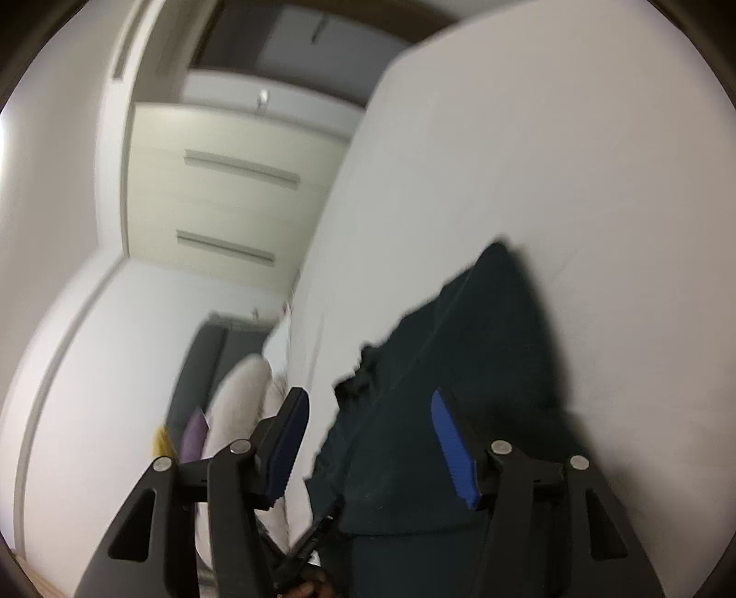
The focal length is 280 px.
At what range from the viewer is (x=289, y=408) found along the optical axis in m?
0.099

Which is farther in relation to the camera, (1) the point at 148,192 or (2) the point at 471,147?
(1) the point at 148,192

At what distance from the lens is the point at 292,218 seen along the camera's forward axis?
92.78 inches

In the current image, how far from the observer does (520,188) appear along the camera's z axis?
0.413 ft

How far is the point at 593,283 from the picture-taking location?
0.260 ft

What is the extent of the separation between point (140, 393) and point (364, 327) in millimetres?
2205

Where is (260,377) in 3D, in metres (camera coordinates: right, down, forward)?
(-0.475, 0.276, 1.157)

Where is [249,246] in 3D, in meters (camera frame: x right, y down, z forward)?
(-1.131, -0.660, 2.467)

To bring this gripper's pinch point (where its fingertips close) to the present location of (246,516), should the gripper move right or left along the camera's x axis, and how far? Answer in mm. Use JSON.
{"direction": "left", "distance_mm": 28}

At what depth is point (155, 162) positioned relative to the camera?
164.0 cm

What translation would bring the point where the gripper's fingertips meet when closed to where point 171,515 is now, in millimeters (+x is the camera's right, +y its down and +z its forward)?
(-48, 12, -87)

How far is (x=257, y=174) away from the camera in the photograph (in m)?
2.010

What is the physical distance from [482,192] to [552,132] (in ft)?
0.216

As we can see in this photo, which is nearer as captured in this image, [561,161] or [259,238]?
[561,161]

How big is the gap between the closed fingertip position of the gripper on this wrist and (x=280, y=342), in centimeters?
144.9

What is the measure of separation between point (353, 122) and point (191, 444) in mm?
2655

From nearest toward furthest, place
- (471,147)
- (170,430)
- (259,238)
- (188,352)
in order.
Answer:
(471,147) → (170,430) → (188,352) → (259,238)

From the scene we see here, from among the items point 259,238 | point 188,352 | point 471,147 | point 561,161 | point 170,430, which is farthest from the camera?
point 259,238

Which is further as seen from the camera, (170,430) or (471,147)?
(170,430)

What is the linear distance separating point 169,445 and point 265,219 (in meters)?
2.016

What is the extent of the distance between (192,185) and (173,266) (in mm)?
946

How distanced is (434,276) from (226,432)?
0.977 meters

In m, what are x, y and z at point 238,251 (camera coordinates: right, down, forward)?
(-1.256, -0.623, 2.467)

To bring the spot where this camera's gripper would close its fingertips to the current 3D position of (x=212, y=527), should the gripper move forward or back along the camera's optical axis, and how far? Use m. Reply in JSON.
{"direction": "back", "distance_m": 0.089}

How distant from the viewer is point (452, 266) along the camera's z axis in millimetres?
182

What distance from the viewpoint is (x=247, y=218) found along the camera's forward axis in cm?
226.2

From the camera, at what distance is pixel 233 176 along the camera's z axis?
77.58 inches
